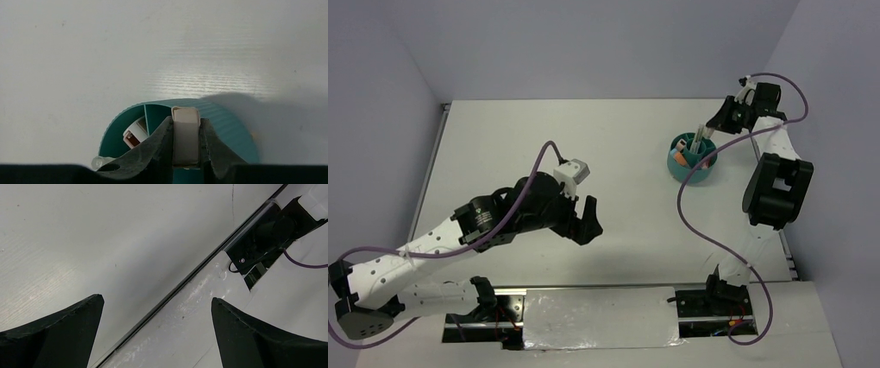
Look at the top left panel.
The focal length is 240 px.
From the lens, the small white eraser at <185, 130> is about 127 mm away.
